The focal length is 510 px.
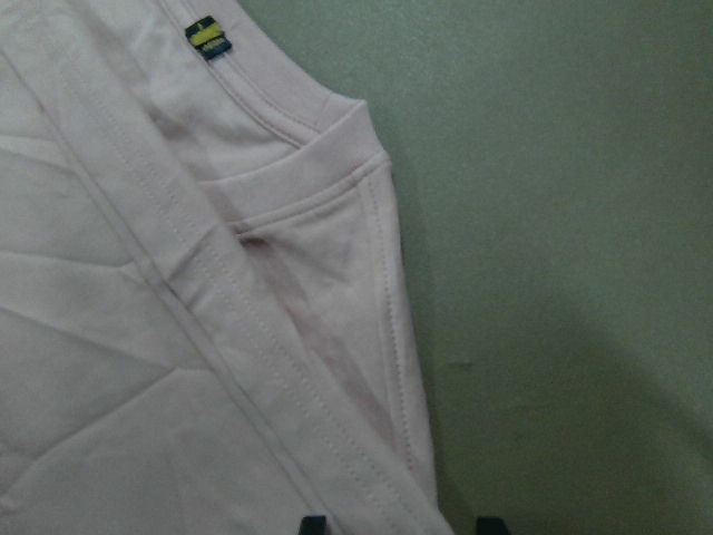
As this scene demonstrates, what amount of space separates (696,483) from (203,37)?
0.21m

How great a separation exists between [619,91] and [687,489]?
12.2cm

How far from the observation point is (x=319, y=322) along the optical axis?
0.17 metres

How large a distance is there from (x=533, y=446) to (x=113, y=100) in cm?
18.5

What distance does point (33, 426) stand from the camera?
0.17 m

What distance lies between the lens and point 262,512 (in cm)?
15.9

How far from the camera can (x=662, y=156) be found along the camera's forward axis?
0.531ft

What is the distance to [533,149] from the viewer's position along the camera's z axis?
0.551 feet

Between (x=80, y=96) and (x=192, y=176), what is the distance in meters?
0.06

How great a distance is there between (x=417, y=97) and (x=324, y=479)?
0.418 ft

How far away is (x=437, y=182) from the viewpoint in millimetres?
170

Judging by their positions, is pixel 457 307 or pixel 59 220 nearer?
pixel 457 307

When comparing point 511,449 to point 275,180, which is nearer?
point 511,449

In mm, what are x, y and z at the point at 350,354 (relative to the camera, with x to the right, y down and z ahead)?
(-2, 28, 164)

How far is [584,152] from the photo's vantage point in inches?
6.52

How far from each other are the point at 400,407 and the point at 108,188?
0.415 ft

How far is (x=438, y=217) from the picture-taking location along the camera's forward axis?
0.17m

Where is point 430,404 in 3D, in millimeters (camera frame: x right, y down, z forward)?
(22, 43, 159)

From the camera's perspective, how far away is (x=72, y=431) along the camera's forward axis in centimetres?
17.2

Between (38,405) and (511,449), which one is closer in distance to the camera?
(511,449)

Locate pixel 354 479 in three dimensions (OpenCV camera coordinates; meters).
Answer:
(-0.001, 0.064, 0.154)
